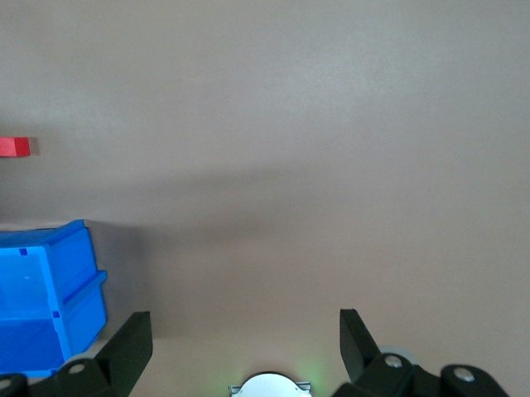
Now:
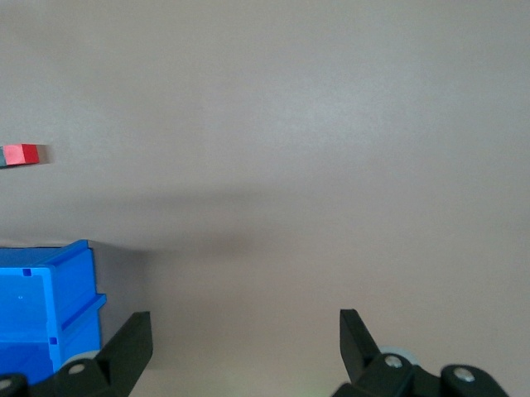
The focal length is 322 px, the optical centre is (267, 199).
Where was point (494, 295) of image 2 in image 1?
[488, 252]
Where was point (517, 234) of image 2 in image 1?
[510, 189]
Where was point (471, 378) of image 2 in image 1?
on the gripper
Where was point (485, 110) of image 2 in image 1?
[473, 61]
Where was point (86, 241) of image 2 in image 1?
[82, 221]
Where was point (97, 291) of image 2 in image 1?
[97, 268]
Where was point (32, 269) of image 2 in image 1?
[28, 248]
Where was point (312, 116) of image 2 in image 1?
[293, 80]
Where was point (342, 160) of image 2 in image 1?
[326, 124]
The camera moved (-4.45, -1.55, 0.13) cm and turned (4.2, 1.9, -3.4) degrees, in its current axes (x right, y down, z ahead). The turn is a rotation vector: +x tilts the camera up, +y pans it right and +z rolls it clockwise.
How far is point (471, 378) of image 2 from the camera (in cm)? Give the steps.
In image 1: it moves with the camera, so can't triangulate
Estimated depth: about 9.3 cm
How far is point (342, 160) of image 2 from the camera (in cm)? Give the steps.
In image 1: (326, 124)
Lens distortion: small
Corrected for the turn = (326, 124) rotated by (-4.2, -1.9, 3.4) degrees = (318, 152)
Shift in x = 318 - 342 = -24 px
Pixels from centre = 318 - 267 = 51 px
Depth = (focal length * move right - pixels from centre * move ahead) / shift = (322 * (-4.45) - 51 * 0.13) / (-24) = (-1432.9 - 6.63) / (-24) = -1439.53 / (-24) = 60.0 cm
